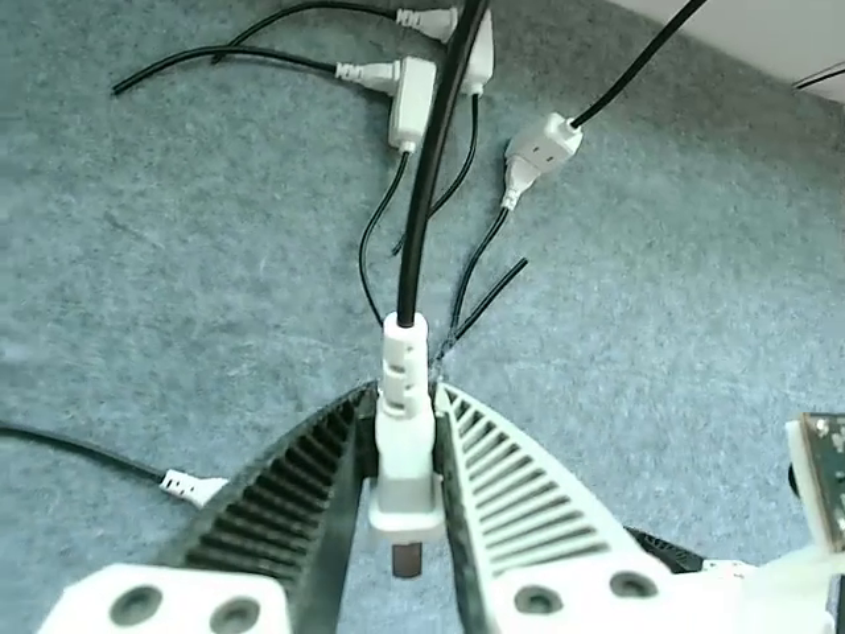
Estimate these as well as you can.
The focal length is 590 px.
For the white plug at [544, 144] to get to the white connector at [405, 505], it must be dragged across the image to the left.
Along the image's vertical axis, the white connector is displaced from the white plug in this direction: down.
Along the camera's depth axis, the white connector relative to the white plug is closer.
